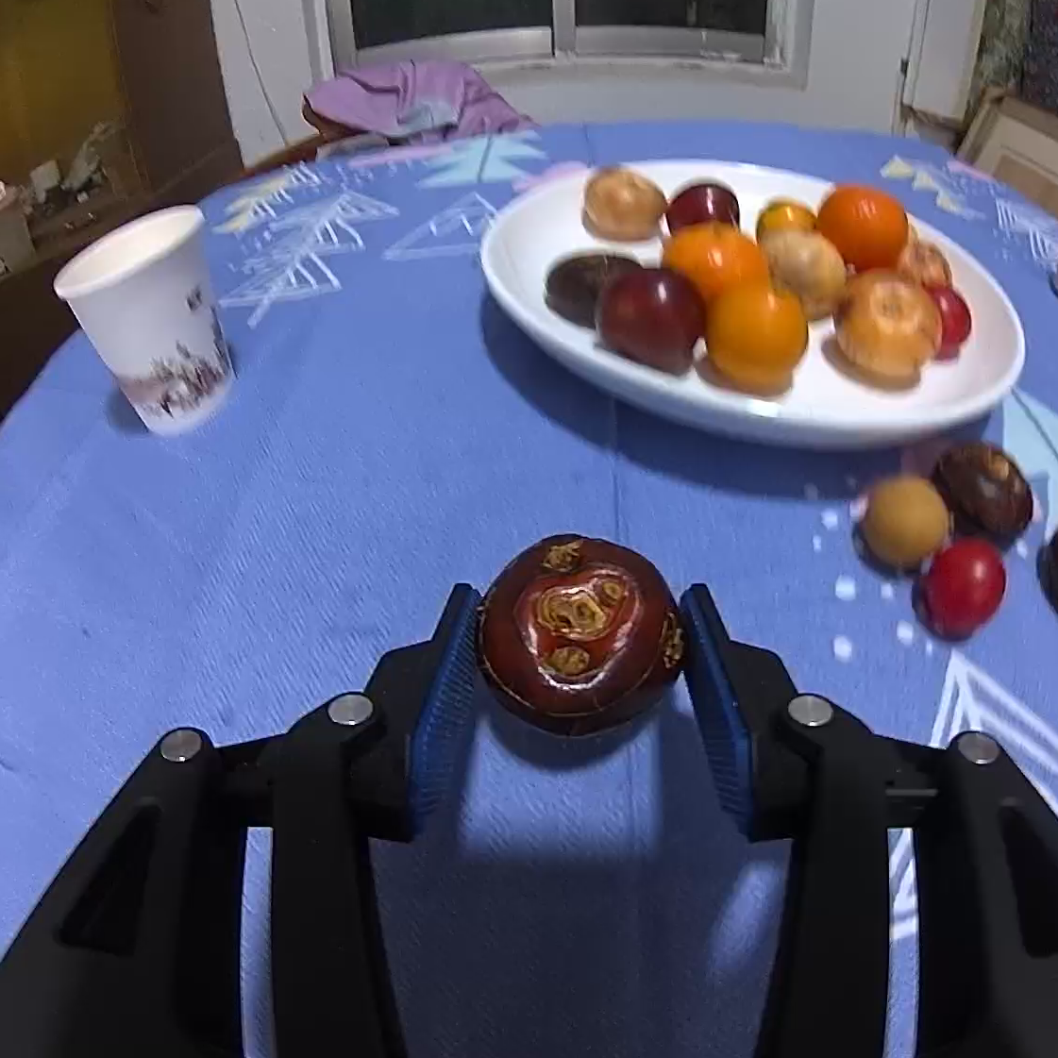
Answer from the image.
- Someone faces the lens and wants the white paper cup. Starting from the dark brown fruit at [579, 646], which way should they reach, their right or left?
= right
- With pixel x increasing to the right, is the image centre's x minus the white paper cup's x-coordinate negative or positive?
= positive
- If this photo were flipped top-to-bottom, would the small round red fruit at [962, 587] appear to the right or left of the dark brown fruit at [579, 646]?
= right
